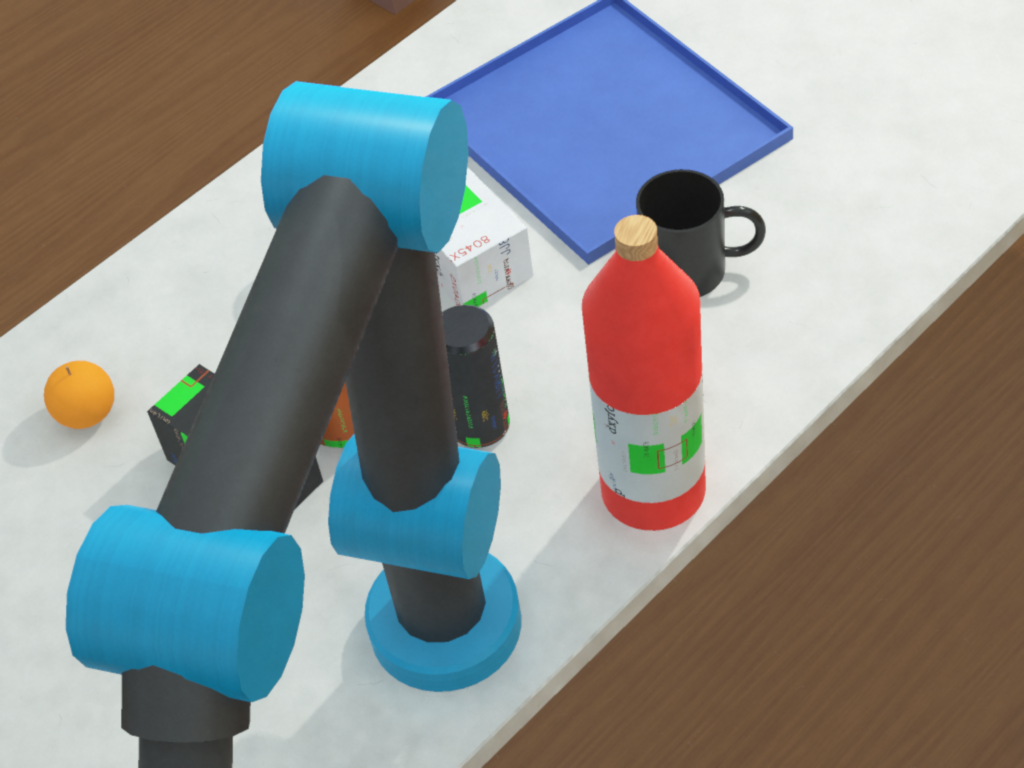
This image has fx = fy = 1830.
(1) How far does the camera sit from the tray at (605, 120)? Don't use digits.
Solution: Six feet.
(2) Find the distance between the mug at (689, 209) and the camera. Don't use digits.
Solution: Five feet.
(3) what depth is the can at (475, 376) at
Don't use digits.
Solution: Five feet.
